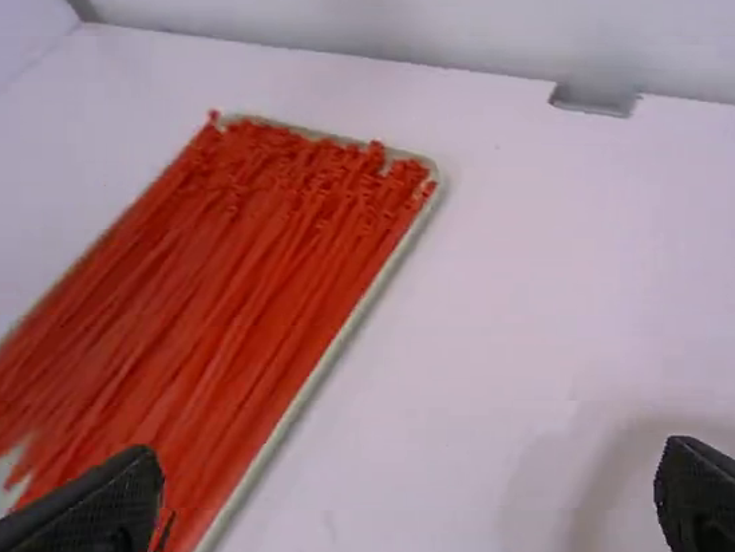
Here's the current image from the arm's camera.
Measured along the approach axis, the fingertips are short of the small grey bracket by 0.368m.
The lateral and vertical move bringing the gripper in line with the small grey bracket is 0.154m right and 0.018m up.
